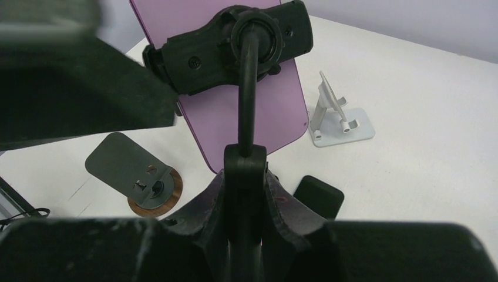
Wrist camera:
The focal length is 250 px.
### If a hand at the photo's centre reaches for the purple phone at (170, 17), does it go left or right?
left

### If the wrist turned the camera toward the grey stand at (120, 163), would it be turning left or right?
left

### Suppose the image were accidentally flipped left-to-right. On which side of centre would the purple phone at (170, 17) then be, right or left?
right

